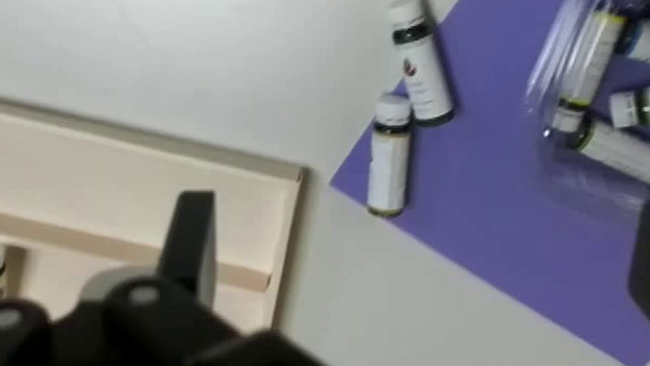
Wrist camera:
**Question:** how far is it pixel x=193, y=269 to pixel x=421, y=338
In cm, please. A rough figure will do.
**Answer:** 47 cm

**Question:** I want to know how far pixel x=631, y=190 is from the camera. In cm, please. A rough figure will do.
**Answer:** 52 cm

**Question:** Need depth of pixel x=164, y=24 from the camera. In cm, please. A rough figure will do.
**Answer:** 50 cm

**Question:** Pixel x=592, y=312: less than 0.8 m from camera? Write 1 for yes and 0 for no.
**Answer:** 1

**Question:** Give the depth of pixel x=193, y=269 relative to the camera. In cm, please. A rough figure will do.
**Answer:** 13 cm

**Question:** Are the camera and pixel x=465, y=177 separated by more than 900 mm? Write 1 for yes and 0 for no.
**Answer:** 0

